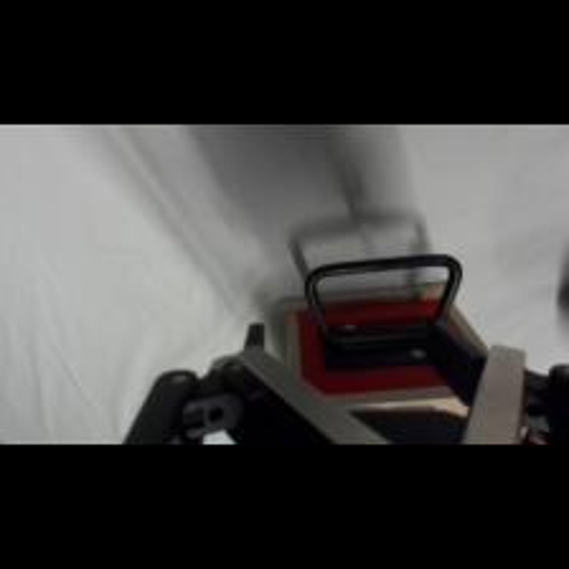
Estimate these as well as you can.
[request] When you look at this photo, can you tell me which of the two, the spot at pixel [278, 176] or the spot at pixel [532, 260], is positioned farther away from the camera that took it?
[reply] The spot at pixel [532, 260] is the farther one.
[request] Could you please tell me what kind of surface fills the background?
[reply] A white, cloth-like surface
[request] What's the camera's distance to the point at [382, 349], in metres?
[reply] 0.217 m.
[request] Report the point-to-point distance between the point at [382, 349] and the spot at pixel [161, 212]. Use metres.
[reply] Roughly 0.185 m in a straight line.
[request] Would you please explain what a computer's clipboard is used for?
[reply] It temporarily holds copied or cut content so that it can be pasted elsewhere.
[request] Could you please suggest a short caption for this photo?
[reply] Gripper near a black-handled red panel
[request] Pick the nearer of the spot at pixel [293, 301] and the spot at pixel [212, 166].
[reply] Closer: the spot at pixel [212, 166]
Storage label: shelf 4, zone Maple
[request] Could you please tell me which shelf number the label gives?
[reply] The label gives shelf 4.
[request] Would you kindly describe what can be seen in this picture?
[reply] A red panel with a pale border and a black loop-shaped handle sits against a white, slightly wrinkled backdrop. The dark and metallic fingers of a gripper reach in near it, and soft grey shadows fall across the backdrop.
